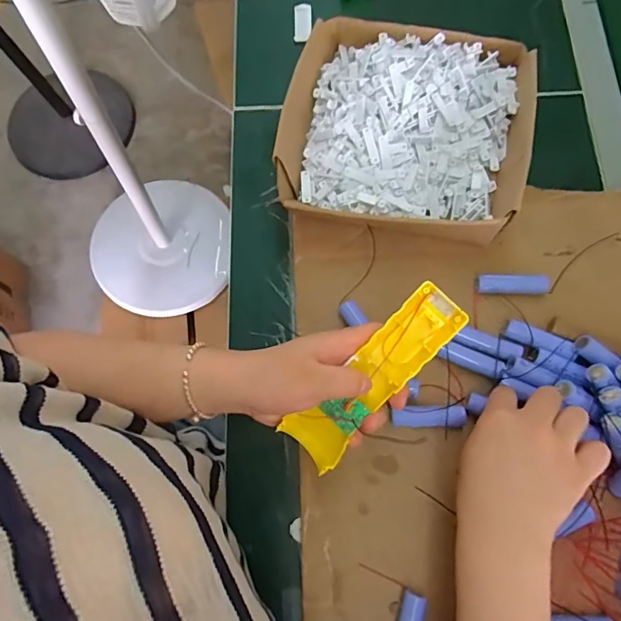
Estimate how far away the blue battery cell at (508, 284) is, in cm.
46.0
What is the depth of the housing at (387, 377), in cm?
35.5
